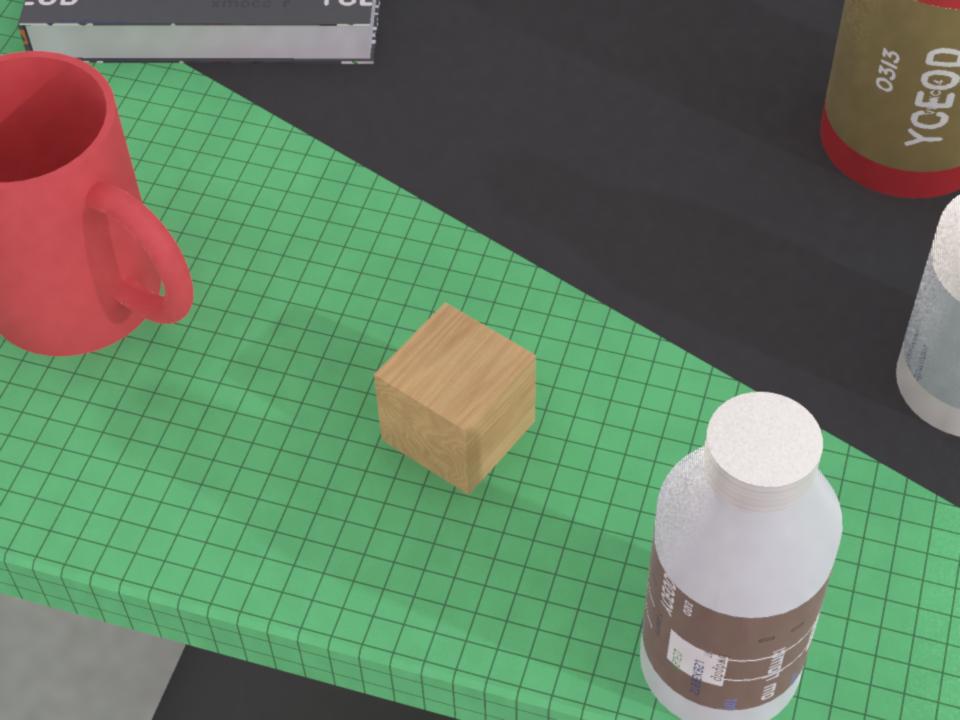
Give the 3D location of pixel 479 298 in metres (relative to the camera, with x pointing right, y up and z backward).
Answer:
(0.000, 0.023, -0.622)

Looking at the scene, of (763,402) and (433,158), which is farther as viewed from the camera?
(433,158)

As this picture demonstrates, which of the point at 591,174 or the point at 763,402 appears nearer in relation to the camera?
the point at 763,402

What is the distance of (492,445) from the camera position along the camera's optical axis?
0.564 m

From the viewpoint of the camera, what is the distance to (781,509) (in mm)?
433

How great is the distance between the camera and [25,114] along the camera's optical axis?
59.7 cm

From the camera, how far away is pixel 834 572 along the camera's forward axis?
54.7 cm

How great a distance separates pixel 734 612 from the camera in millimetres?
455

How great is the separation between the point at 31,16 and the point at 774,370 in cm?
34.2

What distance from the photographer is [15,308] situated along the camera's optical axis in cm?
59.0

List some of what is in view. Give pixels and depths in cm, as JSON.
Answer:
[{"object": "block", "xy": [456, 397], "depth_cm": 54.6}]

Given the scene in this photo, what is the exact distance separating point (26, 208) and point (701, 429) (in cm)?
24.3

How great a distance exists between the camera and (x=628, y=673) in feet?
1.728

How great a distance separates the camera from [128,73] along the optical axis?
2.298 feet

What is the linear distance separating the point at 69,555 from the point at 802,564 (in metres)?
0.252

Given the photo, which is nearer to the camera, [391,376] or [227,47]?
[391,376]

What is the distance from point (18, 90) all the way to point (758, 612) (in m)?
0.321

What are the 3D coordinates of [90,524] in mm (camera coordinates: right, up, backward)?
(-133, -56, -565)
